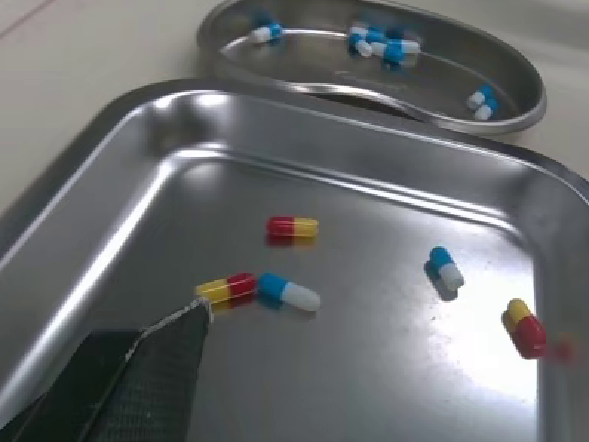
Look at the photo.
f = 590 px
Depth comparison of the spot at pixel (536, 103) and the red-yellow capsule @ (294, 226): the farther is the spot at pixel (536, 103).
Taking depth into account, the spot at pixel (582, 285) and the red-yellow capsule @ (294, 226) are 11.0 cm apart.
In this photo, of the spot at pixel (448, 424) and the spot at pixel (385, 249), the more distant one is the spot at pixel (385, 249).
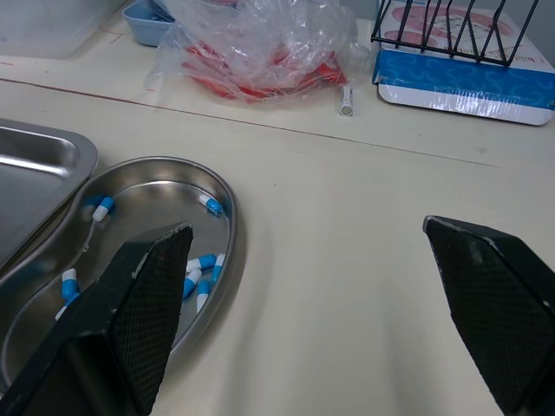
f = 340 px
Depth comparison of the syringe @ (347, 99) and the spot at pixel (323, 238): the farther is the syringe @ (347, 99).
Taking depth into account, the syringe @ (347, 99) and the spot at pixel (18, 46) are 39.5 cm apart.
In this photo, of the spot at pixel (395, 338) and the spot at pixel (179, 347), the more distant one is the spot at pixel (395, 338).
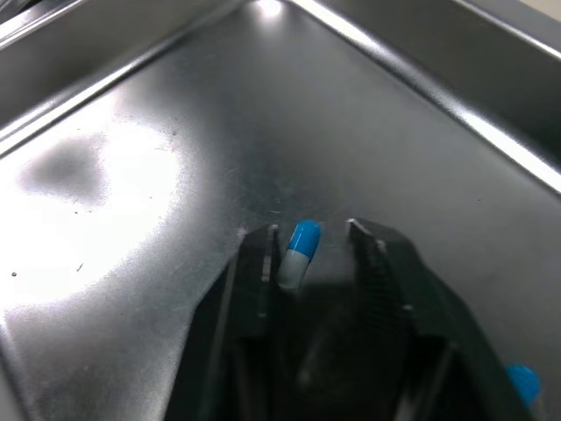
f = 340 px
Depth comparison of the blue-white capsule @ (300, 250) and the spot at pixel (152, 87): the farther is the spot at pixel (152, 87).
Taking depth into account, the blue-white capsule @ (300, 250) and the spot at pixel (59, 70) are 11.7 cm apart.
In this photo, of the spot at pixel (59, 70) and the spot at pixel (133, 384), the more distant one is the spot at pixel (59, 70).
